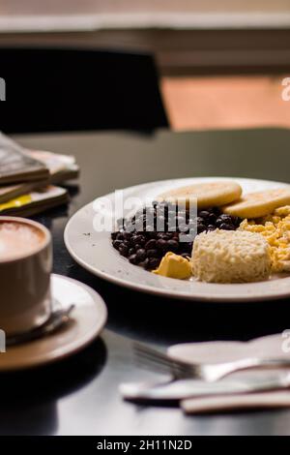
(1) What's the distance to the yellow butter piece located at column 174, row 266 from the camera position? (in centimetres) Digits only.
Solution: 92.3
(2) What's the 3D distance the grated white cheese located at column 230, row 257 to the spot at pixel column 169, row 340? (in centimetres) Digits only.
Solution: 10.6
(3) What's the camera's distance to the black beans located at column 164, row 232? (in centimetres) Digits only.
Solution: 98.6
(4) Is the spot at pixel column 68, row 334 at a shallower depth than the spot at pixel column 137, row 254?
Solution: Yes
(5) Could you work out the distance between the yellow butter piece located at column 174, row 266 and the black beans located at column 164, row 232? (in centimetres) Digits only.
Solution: 7.0
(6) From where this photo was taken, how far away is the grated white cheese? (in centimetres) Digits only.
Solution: 90.3
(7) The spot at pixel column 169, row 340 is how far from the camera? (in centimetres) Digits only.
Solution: 84.0
